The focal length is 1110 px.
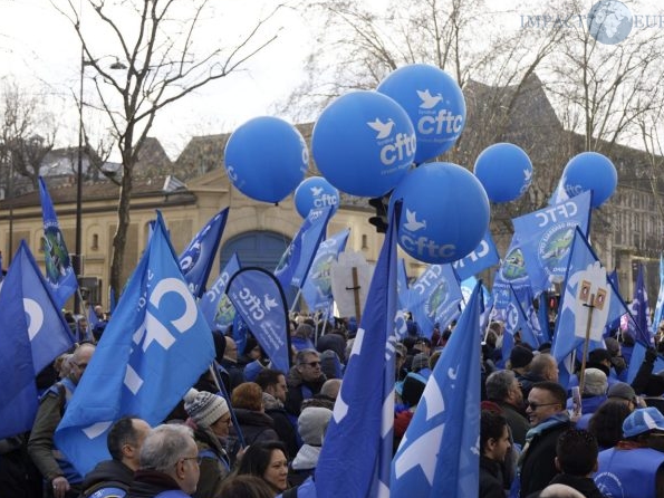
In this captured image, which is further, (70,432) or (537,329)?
(537,329)

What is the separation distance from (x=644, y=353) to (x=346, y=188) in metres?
3.95

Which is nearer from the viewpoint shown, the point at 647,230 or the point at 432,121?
the point at 432,121

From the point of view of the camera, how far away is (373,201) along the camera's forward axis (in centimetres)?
898

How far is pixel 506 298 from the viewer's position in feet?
46.7

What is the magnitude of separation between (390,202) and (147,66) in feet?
46.6

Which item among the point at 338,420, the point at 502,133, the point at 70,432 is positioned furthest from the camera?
the point at 502,133

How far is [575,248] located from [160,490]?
7.00 metres

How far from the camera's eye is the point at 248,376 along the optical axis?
9981 mm

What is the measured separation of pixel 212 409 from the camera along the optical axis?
598 centimetres

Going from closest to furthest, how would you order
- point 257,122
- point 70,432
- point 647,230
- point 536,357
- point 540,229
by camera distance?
1. point 70,432
2. point 536,357
3. point 257,122
4. point 540,229
5. point 647,230

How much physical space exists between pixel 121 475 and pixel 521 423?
3118 millimetres

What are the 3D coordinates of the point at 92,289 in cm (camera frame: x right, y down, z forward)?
(-546, 93, 2511)

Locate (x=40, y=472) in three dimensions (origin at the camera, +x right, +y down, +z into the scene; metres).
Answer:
(-2.06, 1.58, 7.77)

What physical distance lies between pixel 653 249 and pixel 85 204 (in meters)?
38.5

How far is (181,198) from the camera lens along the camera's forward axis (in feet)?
140

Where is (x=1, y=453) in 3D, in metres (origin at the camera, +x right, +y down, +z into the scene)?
(-2.30, 1.43, 7.67)

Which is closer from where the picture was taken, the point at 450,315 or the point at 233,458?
the point at 233,458

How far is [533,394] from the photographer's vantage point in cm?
651

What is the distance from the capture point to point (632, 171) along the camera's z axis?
53.7 meters

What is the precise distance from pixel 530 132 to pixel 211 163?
2036 centimetres

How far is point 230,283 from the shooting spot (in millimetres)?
10545

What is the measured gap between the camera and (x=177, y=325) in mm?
6656
